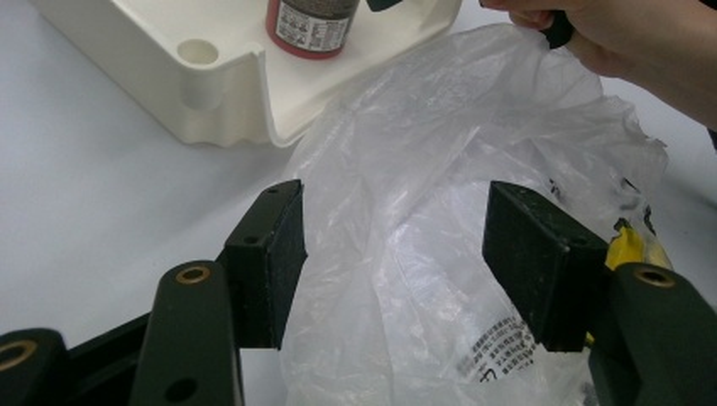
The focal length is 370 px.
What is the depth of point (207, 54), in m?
0.151
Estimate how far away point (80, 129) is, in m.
0.200
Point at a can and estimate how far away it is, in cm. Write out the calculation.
Location: (306, 22)
Opposite edges: (268, 29), (349, 29)
Span in the image = 349 − 268 = 81 px
Actual span ≈ 6.0 cm
Distance = focal length × actual span ÷ span in the image = 370 × 6.0 ÷ 81 = 27.4 cm
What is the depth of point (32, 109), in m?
0.198
